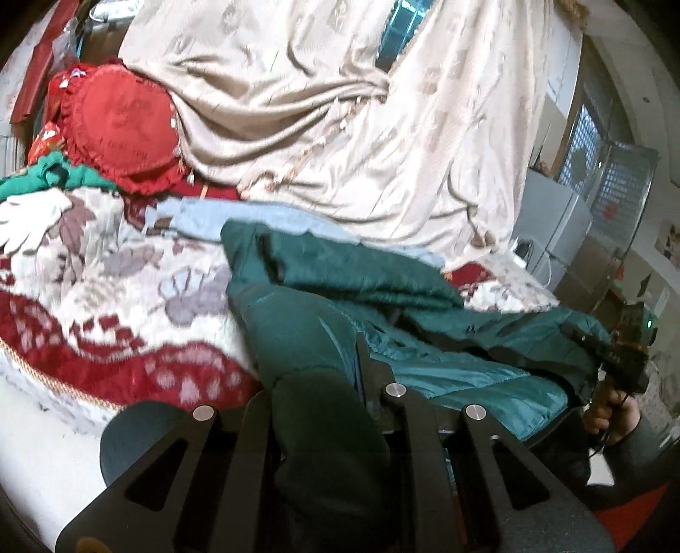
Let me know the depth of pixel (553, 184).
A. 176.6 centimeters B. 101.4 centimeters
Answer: B.
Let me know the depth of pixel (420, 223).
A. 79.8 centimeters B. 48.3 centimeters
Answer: A.
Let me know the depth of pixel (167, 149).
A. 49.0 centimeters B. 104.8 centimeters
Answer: A.
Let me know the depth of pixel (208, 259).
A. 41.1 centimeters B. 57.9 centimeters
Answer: A.
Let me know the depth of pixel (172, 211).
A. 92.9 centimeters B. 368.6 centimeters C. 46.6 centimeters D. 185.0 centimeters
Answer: C.
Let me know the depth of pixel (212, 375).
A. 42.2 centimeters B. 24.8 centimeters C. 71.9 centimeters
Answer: B.
